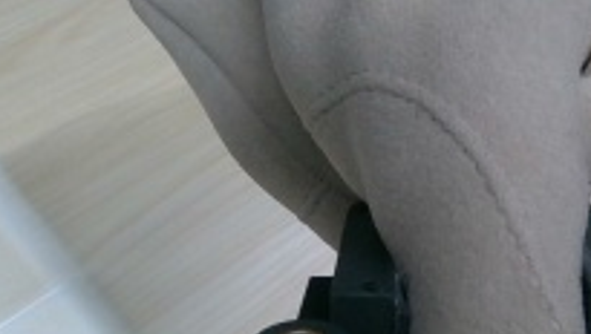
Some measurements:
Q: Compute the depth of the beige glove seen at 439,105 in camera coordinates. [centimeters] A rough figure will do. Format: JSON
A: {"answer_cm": 8}
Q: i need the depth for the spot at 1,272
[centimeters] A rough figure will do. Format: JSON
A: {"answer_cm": 28}
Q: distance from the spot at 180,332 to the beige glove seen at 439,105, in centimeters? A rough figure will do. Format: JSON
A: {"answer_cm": 24}
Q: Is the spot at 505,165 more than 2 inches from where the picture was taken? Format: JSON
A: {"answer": true}
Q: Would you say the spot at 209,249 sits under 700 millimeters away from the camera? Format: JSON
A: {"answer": true}
